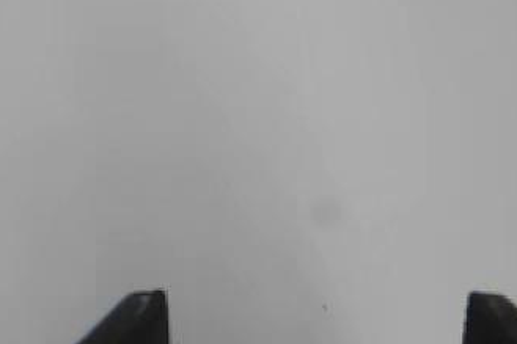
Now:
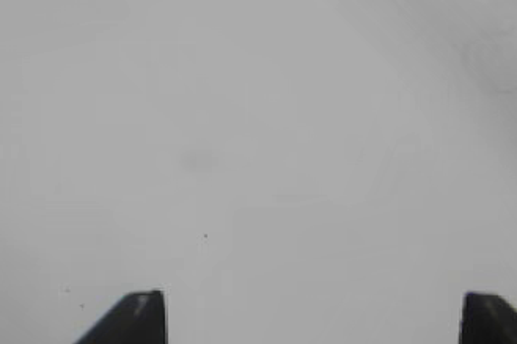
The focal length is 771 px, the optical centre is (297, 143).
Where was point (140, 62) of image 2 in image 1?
[283, 63]
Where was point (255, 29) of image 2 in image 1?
[420, 33]
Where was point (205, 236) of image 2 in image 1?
[327, 306]
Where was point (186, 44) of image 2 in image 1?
[337, 46]
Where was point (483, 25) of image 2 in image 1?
out of view
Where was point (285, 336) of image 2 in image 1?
out of view
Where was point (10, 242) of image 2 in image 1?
[129, 277]
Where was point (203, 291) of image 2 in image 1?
out of view
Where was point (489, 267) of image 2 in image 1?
out of view
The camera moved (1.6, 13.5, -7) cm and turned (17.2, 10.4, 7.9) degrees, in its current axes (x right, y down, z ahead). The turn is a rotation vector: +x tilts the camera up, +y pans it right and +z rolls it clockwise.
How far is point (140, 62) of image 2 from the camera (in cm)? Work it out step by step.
In image 1: (283, 63)
Lens distortion: small
Without the rotation = (283, 63) rotated by (-17.2, -10.4, -7.9) degrees = (144, 310)
Disparity in y = 310 - 62 = 248 px
Pixels from centre = 310 - 143 = 167 px
Depth = (focal length · move down - pixels from centre · move ahead) / disparity = (771 · 13.5 - 167 · (-7)) / 248 = (10408.5 - (-1169)) / 248 = 11577.5 / 248 = 46.7 cm
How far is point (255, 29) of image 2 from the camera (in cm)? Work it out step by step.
In image 1: (420, 33)
Lens distortion: small
Without the rotation = (420, 33) rotated by (-17.2, -10.4, -7.9) degrees = (278, 260)
Disparity in y = 260 - 29 = 231 px
Pixels from centre = 260 - 143 = 117 px
Depth = (focal length · move down - pixels from centre · move ahead) / disparity = (771 · 13.5 - 117 · (-7)) / 231 = (10408.5 - (-819)) / 231 = 11227.5 / 231 = 48.6 cm
